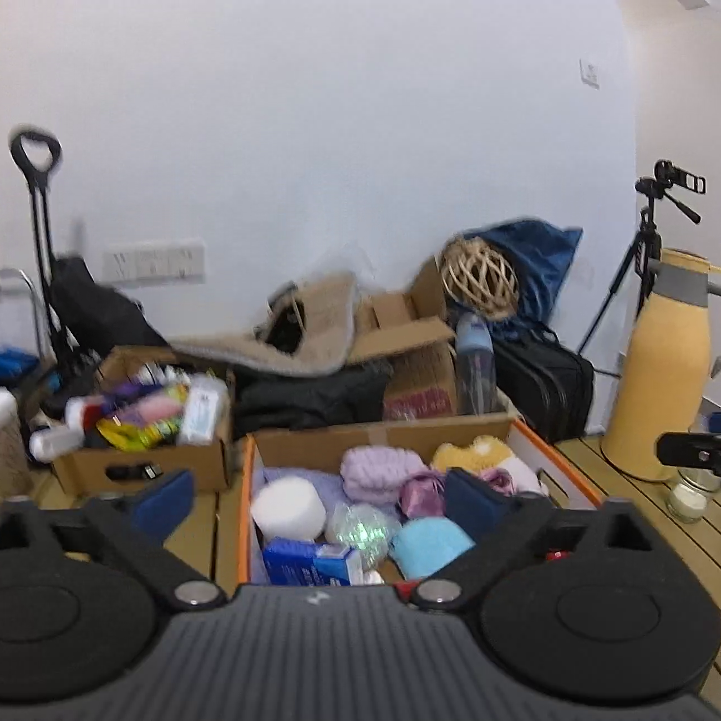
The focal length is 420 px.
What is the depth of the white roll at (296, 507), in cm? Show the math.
Actual size ≈ 6.1 cm
Edges: (251, 507), (324, 508)
Size in the image = √((324 − 251)² + (508 − 507)²) = 73 px
Distance from the camera = focal length × actual size ÷ size in the image = 420 × 6.1 ÷ 73 = 35.1 cm
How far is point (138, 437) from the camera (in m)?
0.431
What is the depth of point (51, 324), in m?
0.676
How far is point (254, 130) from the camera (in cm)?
82.6
